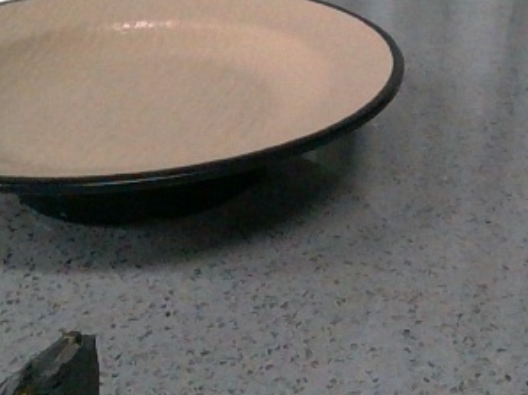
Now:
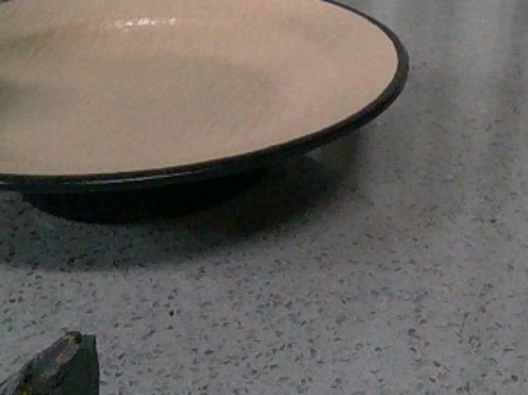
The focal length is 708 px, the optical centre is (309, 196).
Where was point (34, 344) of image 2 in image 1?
[32, 345]
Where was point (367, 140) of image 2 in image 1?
[363, 142]
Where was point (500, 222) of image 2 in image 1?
[495, 223]
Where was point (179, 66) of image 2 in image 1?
[176, 68]
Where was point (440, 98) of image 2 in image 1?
[436, 100]
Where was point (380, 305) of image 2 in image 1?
[375, 306]
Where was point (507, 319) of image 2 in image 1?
[501, 320]
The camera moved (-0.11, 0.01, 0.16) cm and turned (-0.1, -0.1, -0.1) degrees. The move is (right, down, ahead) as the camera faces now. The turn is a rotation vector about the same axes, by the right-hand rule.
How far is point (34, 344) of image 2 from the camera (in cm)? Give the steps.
Same point in image 1: (32, 345)
Lens distortion: small
Without the rotation = (32, 345) rotated by (0.1, 0.1, 0.1) degrees = (33, 343)
Parallax in x = 33 - 34 = -1 px, too small to triangulate
Depth by eye: about 20.9 cm
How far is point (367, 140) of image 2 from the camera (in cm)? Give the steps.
Same point in image 1: (363, 142)
Lens distortion: small
Without the rotation = (363, 142) rotated by (0.1, 0.1, 0.1) degrees = (364, 141)
Parallax in x = 364 - 367 = -3 px, too small to triangulate
Depth by eye: about 33.0 cm
